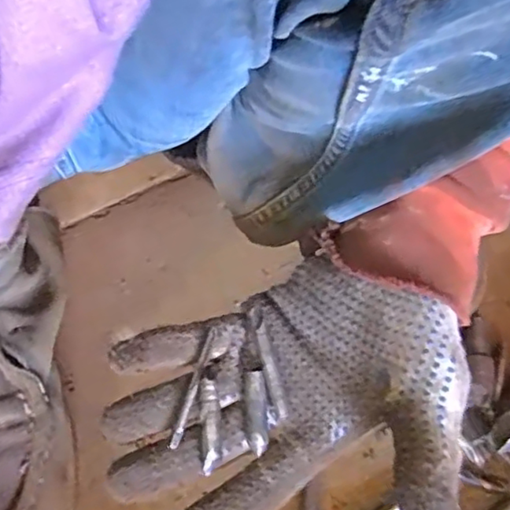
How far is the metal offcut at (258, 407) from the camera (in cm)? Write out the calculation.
Edge pixels: (254, 369), (259, 456)
Physical size: about 4.3 cm
Size in pixels = sqrt((259 - 254)^2 + (456 - 369)^2) = 87 px
Focal length: about 600 px
Depth = focal length * physical size / size in pixels = 600 * 4.3 / 87 = 29.7 cm
